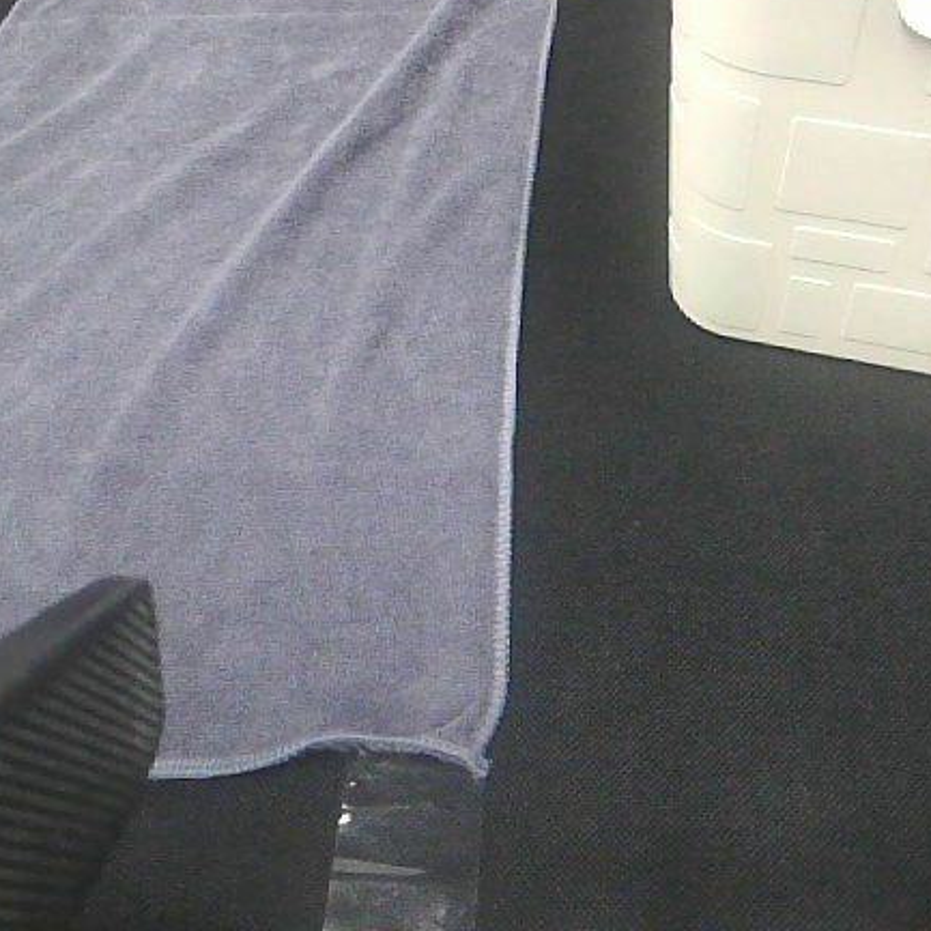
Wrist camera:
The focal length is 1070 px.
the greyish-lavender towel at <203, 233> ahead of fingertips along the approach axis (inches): 15.2
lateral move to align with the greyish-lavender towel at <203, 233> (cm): left: 15.7
